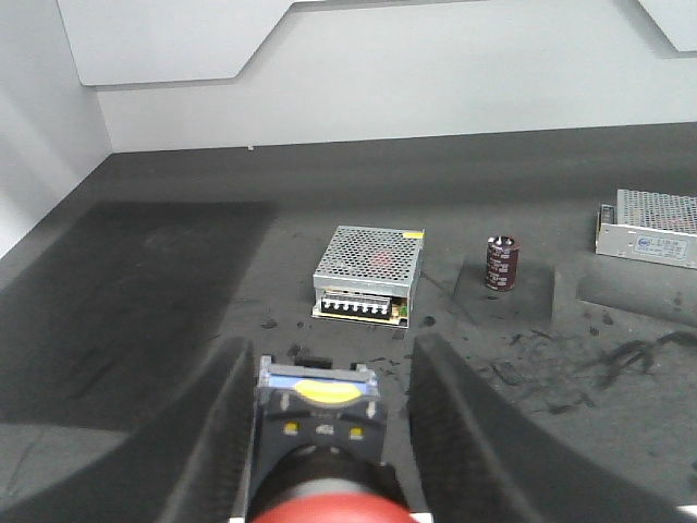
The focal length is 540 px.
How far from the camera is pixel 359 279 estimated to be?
516 millimetres

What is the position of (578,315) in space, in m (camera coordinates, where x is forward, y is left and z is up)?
(0.514, -0.231, -0.073)

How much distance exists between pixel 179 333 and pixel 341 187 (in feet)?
1.19

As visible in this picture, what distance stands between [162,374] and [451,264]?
32.2cm

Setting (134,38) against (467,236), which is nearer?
(467,236)

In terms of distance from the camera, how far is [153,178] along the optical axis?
2.885ft

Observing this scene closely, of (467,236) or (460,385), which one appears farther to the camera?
(467,236)

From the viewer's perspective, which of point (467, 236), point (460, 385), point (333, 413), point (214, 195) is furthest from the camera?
point (214, 195)

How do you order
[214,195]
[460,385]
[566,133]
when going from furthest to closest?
[566,133], [214,195], [460,385]

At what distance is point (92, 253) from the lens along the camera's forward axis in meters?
0.68

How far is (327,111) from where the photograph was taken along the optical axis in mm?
957

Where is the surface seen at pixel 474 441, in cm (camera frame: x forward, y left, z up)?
(7.5, -1.9, -2.8)

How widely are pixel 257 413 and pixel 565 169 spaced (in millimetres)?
798

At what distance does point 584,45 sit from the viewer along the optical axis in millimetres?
893

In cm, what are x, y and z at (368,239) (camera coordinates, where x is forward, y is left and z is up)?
(58.8, -3.7, -0.1)

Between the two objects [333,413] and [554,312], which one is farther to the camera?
[554,312]

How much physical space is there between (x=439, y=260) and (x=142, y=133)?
63.6cm

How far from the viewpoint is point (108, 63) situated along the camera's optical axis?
89.4 cm

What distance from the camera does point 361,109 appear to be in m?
0.95

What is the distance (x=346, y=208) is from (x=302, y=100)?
296 mm

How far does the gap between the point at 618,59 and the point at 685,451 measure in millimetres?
728

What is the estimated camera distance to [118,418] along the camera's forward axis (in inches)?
17.28

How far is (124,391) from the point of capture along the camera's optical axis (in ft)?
1.52
